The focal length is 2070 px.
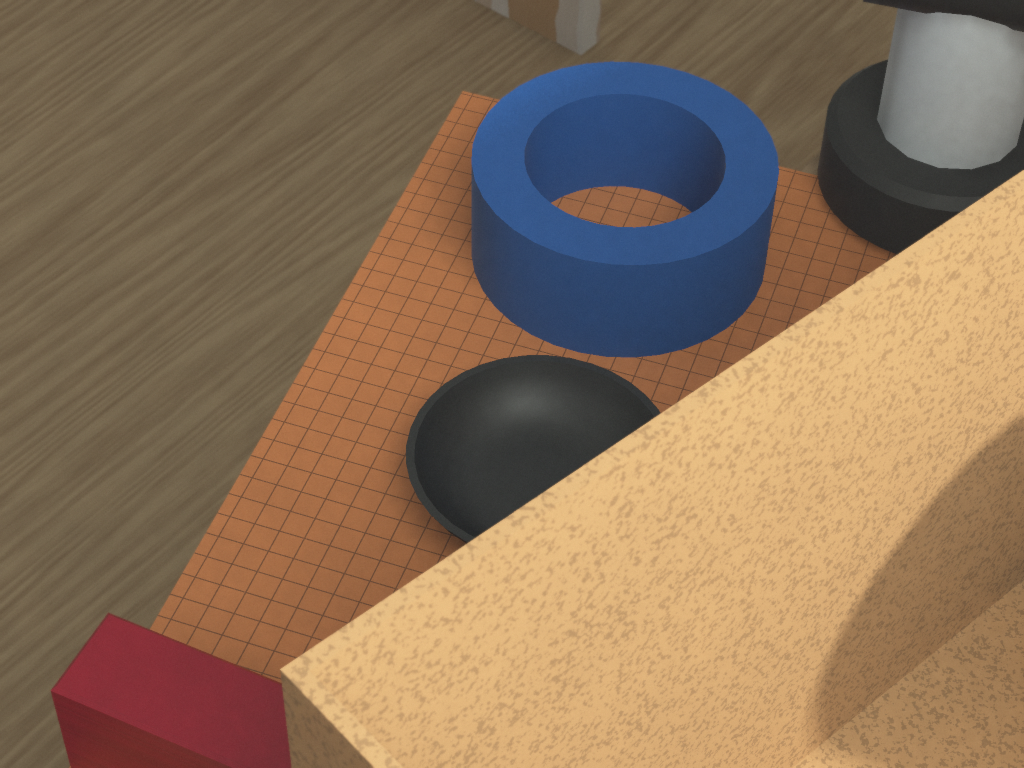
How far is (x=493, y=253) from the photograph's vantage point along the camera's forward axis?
0.774 m

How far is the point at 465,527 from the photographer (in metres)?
0.707

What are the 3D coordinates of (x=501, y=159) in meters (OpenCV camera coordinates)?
(-0.004, -0.084, 0.778)

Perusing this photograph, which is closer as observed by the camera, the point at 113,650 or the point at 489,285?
the point at 113,650

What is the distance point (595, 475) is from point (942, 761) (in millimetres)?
257

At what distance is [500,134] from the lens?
788mm

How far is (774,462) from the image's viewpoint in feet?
1.670

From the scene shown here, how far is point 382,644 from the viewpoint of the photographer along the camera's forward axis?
16.85 inches

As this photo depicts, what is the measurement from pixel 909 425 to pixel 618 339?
0.226 m

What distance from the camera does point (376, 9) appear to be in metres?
2.291

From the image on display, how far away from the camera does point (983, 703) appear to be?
671 millimetres

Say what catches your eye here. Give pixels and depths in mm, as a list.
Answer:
- bowl (514, 435): 743 mm

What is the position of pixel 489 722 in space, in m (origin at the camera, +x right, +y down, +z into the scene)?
(-0.005, 0.079, 0.484)

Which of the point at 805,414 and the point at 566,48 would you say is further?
the point at 566,48

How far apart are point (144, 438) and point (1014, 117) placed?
3.936 ft

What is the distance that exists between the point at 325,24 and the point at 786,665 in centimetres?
176.4

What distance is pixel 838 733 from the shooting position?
0.662 meters

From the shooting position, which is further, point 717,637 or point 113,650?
point 113,650
